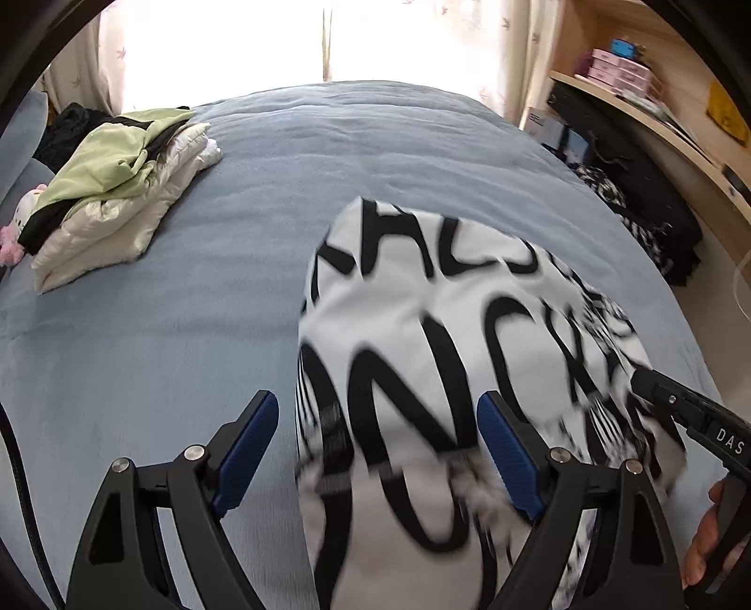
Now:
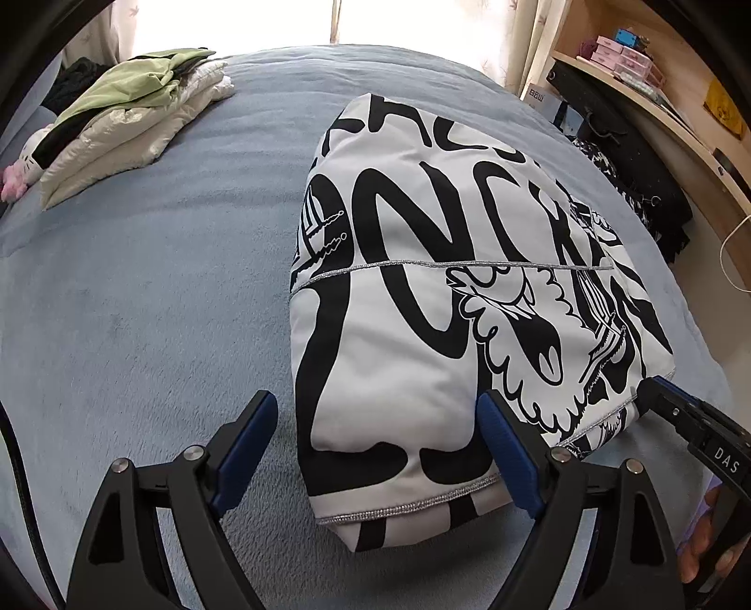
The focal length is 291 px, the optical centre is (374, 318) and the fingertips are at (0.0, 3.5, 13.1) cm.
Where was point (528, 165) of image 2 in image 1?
[541, 272]
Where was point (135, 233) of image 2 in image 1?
[129, 363]
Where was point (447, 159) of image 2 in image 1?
[452, 300]
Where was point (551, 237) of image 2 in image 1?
[565, 382]
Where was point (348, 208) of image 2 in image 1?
[343, 404]
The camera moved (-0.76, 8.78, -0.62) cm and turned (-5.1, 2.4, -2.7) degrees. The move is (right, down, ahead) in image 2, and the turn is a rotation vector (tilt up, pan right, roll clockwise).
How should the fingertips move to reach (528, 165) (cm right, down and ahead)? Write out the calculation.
In image 1: (541, 272)
Lens distortion: too large to triangulate
Depth ≈ 19.7 cm
Right of the camera ≈ 13.1 cm
Down from the camera ≈ -13.1 cm
Offset = (right, down, depth) − fingertips = (13.1, -13.1, 19.7) − (0.0, 3.5, 13.1) = (13.1, -16.6, 6.6) cm
Would closing now pinch that exact spot? no
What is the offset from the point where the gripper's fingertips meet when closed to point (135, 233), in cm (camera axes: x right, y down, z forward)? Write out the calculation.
In image 1: (129, 363)
Lens distortion: too large to triangulate
Depth ≈ 18.2 cm
Right of the camera ≈ -21.1 cm
Down from the camera ≈ -7.5 cm
Offset = (right, down, depth) − fingertips = (-21.1, -7.5, 18.2) − (0.0, 3.5, 13.1) = (-21.1, -11.0, 5.1) cm
Would closing now pinch that exact spot? no
